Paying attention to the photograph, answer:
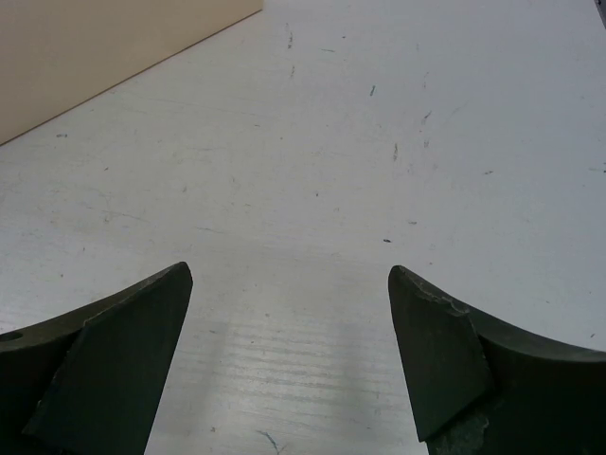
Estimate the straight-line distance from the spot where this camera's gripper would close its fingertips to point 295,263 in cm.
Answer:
6.1

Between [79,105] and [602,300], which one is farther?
[79,105]

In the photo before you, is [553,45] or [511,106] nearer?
[511,106]

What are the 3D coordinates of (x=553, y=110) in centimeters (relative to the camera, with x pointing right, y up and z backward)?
(19.1, 9.4, -28.0)

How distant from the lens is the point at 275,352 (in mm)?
187

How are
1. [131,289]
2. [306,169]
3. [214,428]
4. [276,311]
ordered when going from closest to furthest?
[131,289] < [214,428] < [276,311] < [306,169]

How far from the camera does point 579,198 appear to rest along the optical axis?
0.243 m

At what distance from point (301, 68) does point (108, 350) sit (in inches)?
10.10

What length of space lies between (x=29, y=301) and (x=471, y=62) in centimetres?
35.0

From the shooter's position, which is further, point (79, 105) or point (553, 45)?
point (553, 45)

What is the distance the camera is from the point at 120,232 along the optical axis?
0.214 metres

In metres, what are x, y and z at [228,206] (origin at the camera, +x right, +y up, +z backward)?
(-0.045, 0.017, -0.226)

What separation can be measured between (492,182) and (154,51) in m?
0.258

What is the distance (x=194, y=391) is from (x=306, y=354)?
5.6cm

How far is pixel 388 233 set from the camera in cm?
22.3

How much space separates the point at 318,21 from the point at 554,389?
335 mm

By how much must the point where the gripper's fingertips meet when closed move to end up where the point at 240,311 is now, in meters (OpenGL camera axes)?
(-0.027, -0.025, -0.046)

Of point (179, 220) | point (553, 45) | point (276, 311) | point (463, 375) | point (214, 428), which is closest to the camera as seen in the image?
point (463, 375)

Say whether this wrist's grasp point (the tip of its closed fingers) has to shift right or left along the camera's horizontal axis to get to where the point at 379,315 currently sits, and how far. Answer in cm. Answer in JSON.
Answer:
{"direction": "right", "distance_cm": 4.7}

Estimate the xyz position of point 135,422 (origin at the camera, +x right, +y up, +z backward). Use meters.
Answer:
(-0.048, -0.054, -0.105)

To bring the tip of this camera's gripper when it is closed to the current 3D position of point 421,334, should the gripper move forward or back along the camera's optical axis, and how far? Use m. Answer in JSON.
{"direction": "back", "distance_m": 0.039}

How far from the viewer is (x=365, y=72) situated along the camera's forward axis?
0.289 m

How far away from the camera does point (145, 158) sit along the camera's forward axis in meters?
0.240

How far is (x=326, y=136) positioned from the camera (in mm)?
256

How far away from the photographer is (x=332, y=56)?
29.6cm

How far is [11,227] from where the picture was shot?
21.1cm

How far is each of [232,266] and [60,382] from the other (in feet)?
0.447
